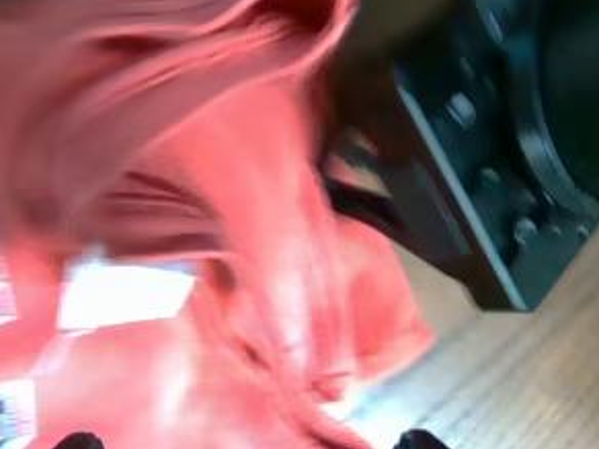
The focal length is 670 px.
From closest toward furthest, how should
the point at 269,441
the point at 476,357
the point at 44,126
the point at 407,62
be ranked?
the point at 407,62
the point at 44,126
the point at 269,441
the point at 476,357

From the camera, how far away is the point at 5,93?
0.622 feet

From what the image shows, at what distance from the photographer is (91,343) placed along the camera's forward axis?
202 mm

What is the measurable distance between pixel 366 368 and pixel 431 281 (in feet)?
0.16

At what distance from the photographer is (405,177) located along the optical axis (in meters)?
0.15

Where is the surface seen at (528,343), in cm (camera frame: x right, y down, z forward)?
(9.3, 4.9, 28.0)

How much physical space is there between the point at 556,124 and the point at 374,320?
112 mm

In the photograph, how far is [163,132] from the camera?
0.19 m

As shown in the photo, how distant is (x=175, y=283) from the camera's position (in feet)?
0.68

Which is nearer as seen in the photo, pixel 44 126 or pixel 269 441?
pixel 44 126

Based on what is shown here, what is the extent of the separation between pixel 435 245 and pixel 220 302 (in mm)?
84

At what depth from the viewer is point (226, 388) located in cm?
23.0

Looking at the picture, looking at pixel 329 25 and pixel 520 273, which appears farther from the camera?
pixel 329 25

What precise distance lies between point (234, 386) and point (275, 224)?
65 millimetres

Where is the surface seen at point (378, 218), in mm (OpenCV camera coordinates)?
(23, -2, 200)

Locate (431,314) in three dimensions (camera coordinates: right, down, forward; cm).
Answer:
(5.2, 3.6, 26.8)

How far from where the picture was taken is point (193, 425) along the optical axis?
230mm

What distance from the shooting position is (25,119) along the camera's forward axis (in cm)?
19.0

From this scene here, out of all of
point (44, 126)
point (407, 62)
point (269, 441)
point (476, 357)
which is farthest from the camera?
point (476, 357)

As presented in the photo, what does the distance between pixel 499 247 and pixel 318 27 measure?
85 millimetres

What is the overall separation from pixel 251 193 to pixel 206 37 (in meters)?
0.05

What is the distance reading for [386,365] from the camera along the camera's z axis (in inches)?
9.92
